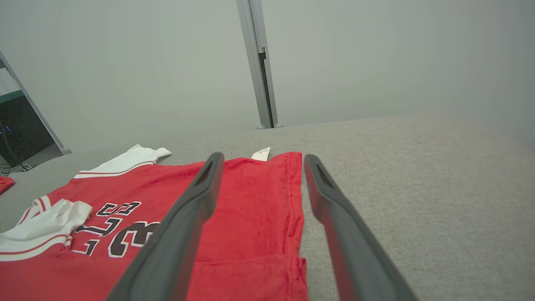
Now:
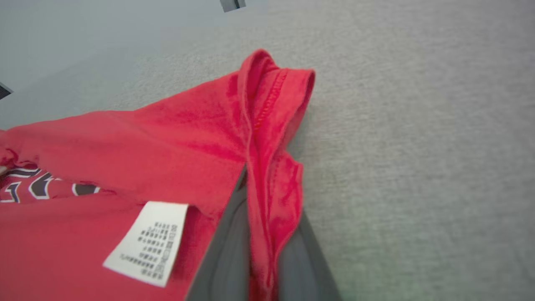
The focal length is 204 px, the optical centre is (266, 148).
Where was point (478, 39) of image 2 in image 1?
[443, 183]
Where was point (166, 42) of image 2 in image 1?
[233, 147]
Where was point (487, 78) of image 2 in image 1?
[447, 211]
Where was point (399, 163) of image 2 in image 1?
[397, 258]
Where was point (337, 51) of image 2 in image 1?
[355, 179]
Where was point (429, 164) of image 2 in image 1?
[414, 261]
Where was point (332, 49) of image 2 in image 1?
[352, 177]
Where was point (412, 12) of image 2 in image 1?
[401, 159]
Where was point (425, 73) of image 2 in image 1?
[410, 203]
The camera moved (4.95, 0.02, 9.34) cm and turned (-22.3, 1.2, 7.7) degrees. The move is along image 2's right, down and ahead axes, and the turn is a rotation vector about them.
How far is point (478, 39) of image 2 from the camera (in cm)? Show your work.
Same point in image 1: (443, 183)
Lens distortion: too large to triangulate
Depth ≈ 13.5 cm
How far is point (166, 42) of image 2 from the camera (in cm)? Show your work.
Same point in image 1: (233, 147)
Lens distortion: small
With the camera's turn undone = (233, 147) rotated by (22.3, -1.2, -7.7) degrees = (220, 69)
Parallax in x = 220 - 166 = 54 px
Pixels from centre = 220 - 266 = -46 px
Depth = (focal length × move right - pixels from centre × move ahead) / parallax = (204 × 4.95 - (-46) × 9.34) / 54 = (1009.8 - (-429.64)) / 54 = 1439.44 / 54 = 26.7 cm
